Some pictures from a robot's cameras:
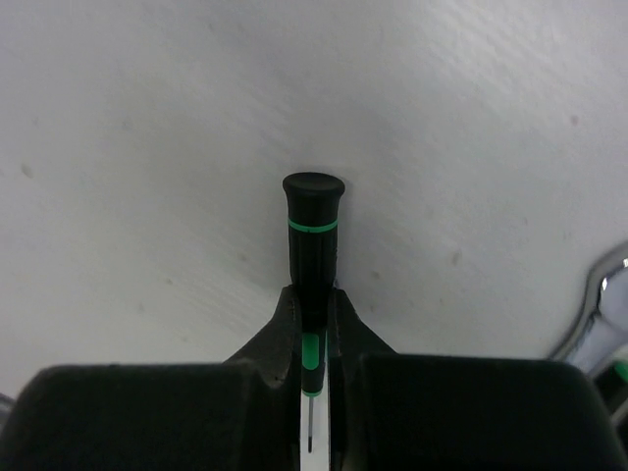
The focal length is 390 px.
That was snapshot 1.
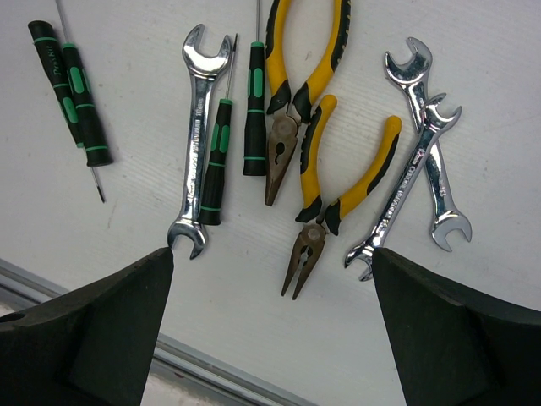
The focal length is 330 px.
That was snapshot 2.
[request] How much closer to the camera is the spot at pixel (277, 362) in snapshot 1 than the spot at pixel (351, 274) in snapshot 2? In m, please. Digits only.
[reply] 0.192
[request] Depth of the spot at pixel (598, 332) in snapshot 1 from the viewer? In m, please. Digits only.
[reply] 0.144
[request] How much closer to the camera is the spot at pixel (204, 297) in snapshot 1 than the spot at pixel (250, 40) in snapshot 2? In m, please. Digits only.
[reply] 0.091
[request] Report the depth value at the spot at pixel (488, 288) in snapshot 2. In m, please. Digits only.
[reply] 0.257
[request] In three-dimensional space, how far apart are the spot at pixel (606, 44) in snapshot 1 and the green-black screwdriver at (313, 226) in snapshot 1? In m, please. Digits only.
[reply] 0.093
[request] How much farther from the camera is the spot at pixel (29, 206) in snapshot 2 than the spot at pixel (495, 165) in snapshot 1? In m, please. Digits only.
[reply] 0.178
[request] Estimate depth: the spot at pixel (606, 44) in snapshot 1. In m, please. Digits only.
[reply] 0.101
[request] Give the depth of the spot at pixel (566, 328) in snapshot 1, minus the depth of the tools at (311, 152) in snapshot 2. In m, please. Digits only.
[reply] -0.098
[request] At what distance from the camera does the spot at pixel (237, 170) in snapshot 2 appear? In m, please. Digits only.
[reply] 0.268
